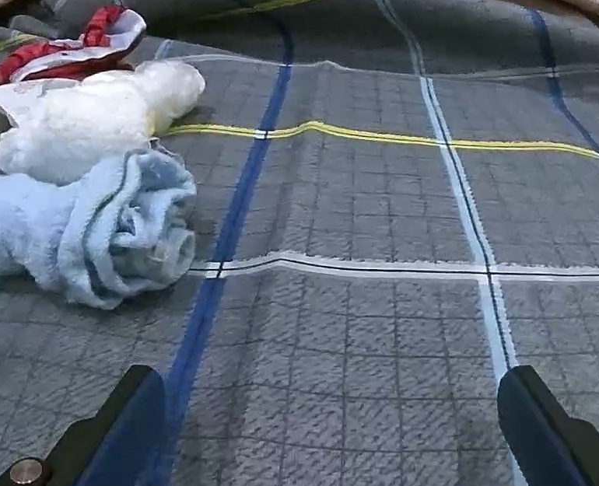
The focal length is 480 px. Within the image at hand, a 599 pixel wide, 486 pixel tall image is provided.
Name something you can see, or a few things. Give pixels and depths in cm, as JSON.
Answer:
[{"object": "pale blue fluffy towel", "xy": [70, 235], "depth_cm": 14.4}]

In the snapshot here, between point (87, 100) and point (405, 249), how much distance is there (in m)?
0.152

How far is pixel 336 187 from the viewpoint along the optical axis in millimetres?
223

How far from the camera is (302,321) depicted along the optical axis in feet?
0.529

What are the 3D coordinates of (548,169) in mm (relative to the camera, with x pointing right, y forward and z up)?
(136, 236, 41)

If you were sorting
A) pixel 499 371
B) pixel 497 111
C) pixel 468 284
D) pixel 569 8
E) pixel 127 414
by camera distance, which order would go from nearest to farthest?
pixel 127 414 → pixel 499 371 → pixel 468 284 → pixel 497 111 → pixel 569 8

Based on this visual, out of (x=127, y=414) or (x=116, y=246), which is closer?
(x=127, y=414)

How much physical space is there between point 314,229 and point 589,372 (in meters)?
0.121

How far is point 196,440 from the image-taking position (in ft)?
0.416

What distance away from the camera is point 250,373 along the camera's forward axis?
0.145 metres

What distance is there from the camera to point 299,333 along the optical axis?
157 mm

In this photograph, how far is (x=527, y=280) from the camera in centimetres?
17.1

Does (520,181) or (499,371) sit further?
(520,181)

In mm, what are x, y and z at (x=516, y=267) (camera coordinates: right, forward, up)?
(87, 177, -10)

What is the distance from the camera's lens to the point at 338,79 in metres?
0.329

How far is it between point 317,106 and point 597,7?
0.274 m

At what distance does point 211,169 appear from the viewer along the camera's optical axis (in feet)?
0.782

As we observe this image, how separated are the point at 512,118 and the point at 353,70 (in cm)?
12.5
